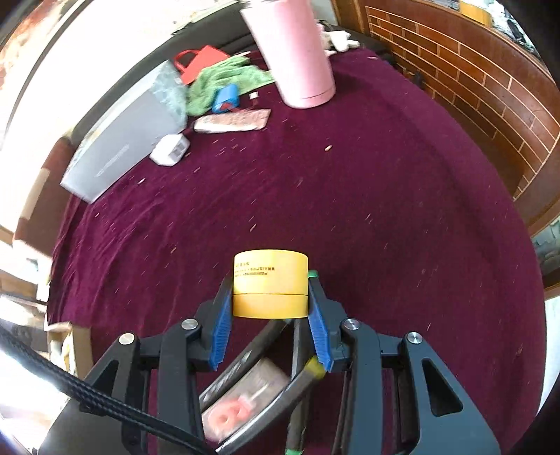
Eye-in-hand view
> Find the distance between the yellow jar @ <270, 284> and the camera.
99 millimeters
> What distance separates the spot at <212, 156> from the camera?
257 millimeters
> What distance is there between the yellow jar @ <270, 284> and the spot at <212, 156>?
209 millimeters
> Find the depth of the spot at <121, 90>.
895 millimeters
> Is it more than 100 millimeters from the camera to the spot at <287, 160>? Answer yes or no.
yes
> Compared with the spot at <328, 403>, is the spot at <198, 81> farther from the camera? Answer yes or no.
yes
